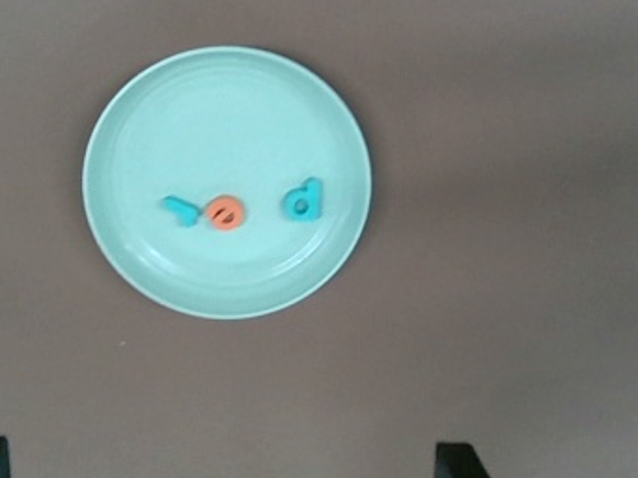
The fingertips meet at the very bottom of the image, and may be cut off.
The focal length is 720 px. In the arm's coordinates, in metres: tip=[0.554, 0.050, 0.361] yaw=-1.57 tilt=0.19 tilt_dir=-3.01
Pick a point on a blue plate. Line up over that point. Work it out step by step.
Blue plate: pixel (228, 168)
Going straight down, the gripper lands at: (241, 124)
Offset right in the picture: about -0.010 m
Offset up in the picture: about -0.032 m
Picture right, in the arm's axes = (cos(yaw), sin(yaw)) = (cos(-1.57), sin(-1.57)) = (0.001, -1.000)
Picture up, in the arm's axes = (-sin(yaw), cos(yaw)) = (1.000, 0.001)
Move = offset right * picture right + offset up * picture up = -0.010 * (0.001, -1.000) + (-0.032) * (1.000, 0.001) = (-0.032, 0.010) m
Target = tip + move = (0.554, 0.050) + (-0.032, 0.010) = (0.522, 0.060) m
Distance to move = sqrt((-0.032)^2 + 0.010^2) = 0.034 m
Lined up already (within 0.02 m)? 0.034 >= 0.02, so no
